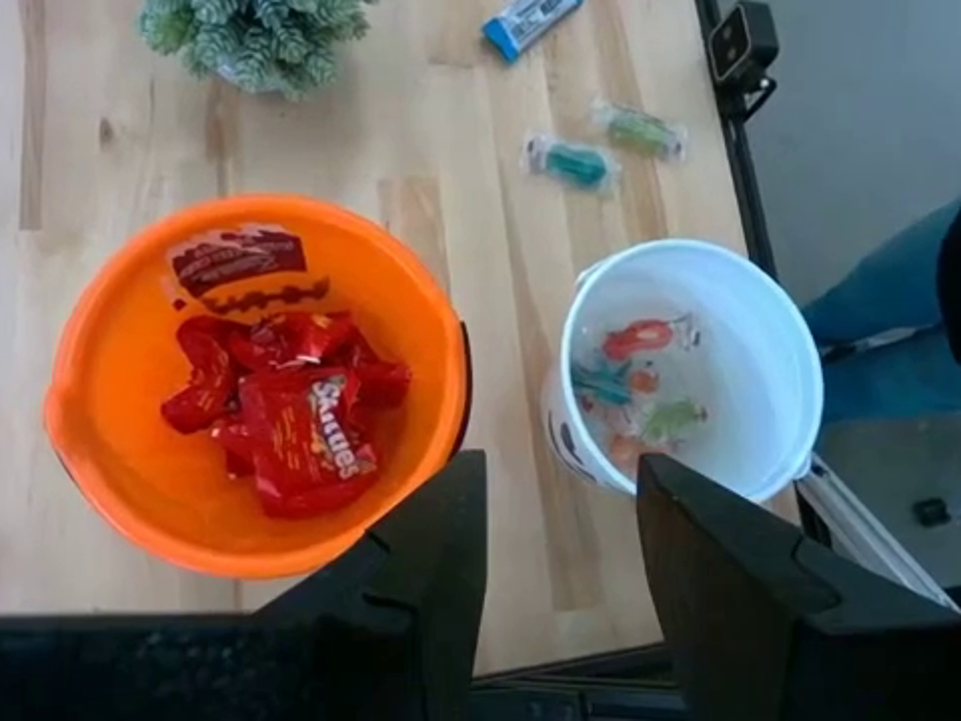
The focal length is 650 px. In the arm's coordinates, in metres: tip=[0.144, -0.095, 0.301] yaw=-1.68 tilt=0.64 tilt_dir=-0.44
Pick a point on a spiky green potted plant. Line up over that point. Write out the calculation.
Spiky green potted plant: pixel (257, 41)
Going straight down, the gripper lands at: (409, 520)
Error right in the image ~ -0.100 m
Error up in the image ~ 0.252 m
Image right, in the arm's axes = (cos(yaw), sin(yaw)) = (cos(-1.68), sin(-1.68)) = (-0.109, -0.994)
Image up, in the arm's axes = (-sin(yaw), cos(yaw)) = (0.994, -0.109)
Move = error right * image right + error up * image up = -0.100 * (-0.109, -0.994) + 0.252 * (0.994, -0.109) = (0.261, 0.072) m
New position = tip + move = (0.144, -0.095) + (0.261, 0.072) = (0.405, -0.023) m
Length of the move = sqrt(0.261**2 + 0.072**2) = 0.271 m
Lined up before the move (within 0.02 m)? 0.271 >= 0.02, so no
